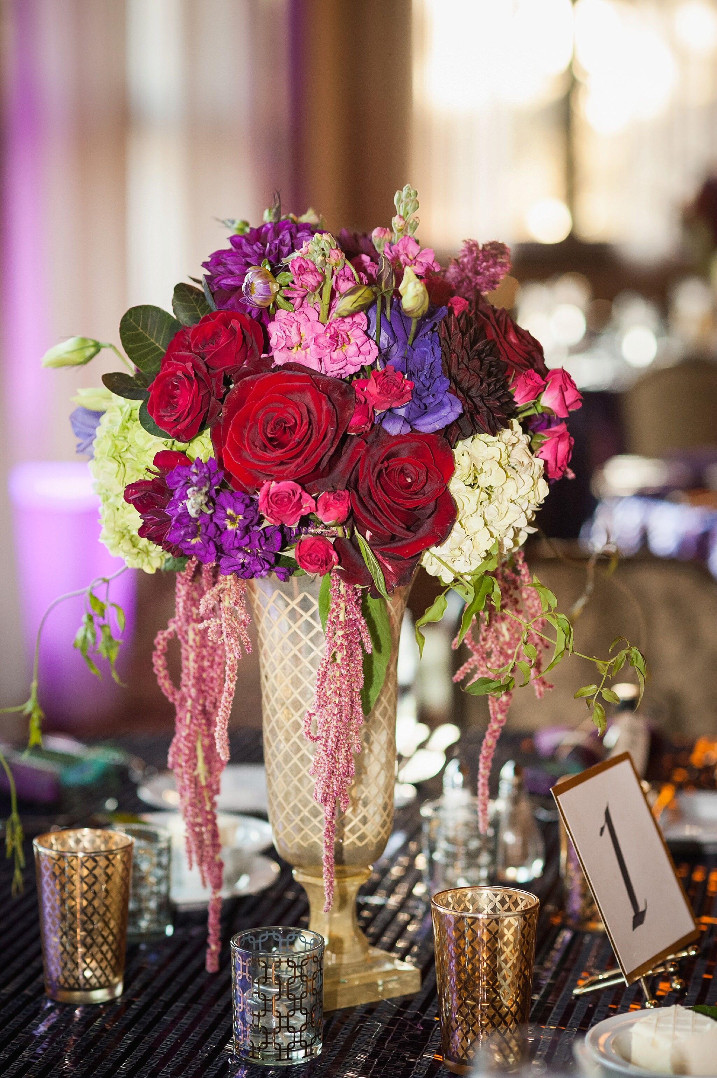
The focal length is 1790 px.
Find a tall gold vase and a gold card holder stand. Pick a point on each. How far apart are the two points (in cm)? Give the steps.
Tall gold vase: pixel (297, 787), depth ≈ 100.4 cm
Gold card holder stand: pixel (643, 980), depth ≈ 101.9 cm
Offset in the image plane ≈ 22.6 cm
Depth offset = 101.9 - 100.4 = 1.5 cm
Total distance = sqrt(offset in the image plane^2 + depth offset^2) = sqrt(22.6^2 + 1.5^2) = 22.6 cm
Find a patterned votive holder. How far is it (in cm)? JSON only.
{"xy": [82, 912], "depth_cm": 100.6}
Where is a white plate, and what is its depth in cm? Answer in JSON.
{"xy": [230, 790], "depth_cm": 135.5}
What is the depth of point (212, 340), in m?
0.932
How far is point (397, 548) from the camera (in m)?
0.930
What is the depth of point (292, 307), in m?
0.941
